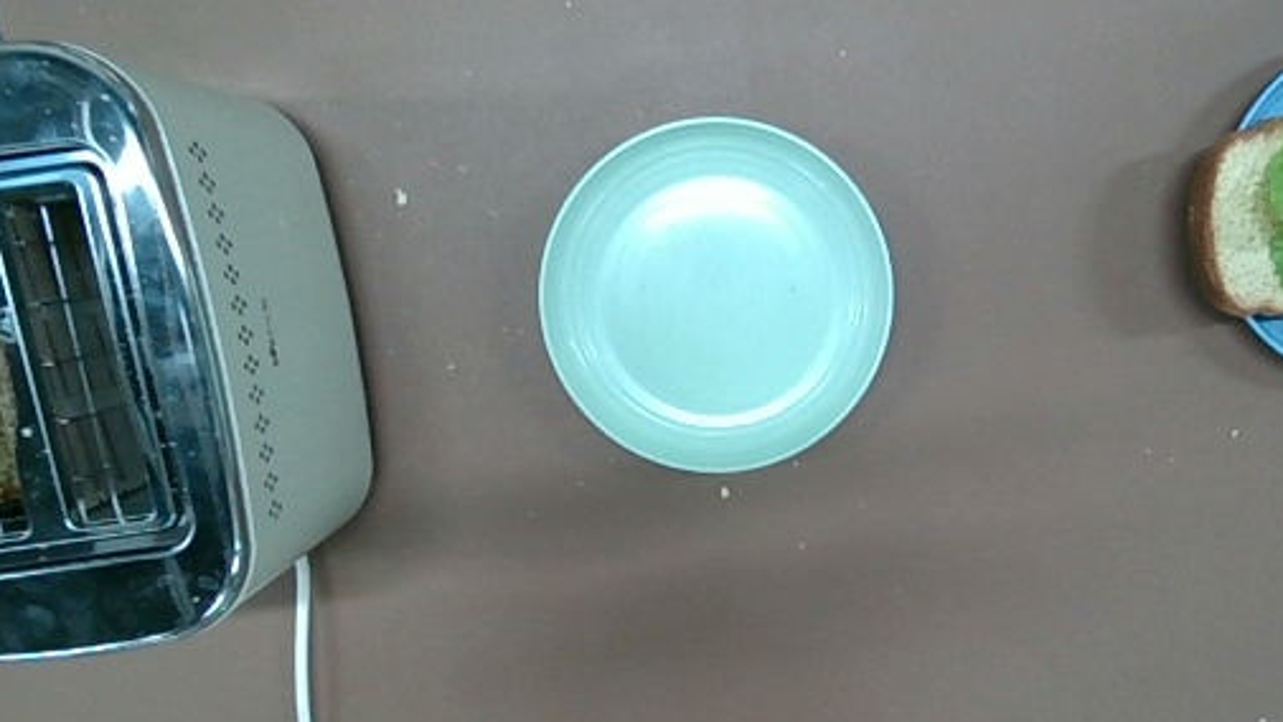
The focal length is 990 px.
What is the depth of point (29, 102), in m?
0.373
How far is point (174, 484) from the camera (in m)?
0.404
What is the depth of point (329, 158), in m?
0.557
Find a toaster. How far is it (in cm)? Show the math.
Position in the image: (135, 222)
Edge pixels: (142, 72), (142, 644)
Apparent size = 644 - 72 = 572 px
Physical size: about 23.6 cm
Depth = focal length * physical size / apparent size = 990 * 23.6 / 572 = 40.8 cm
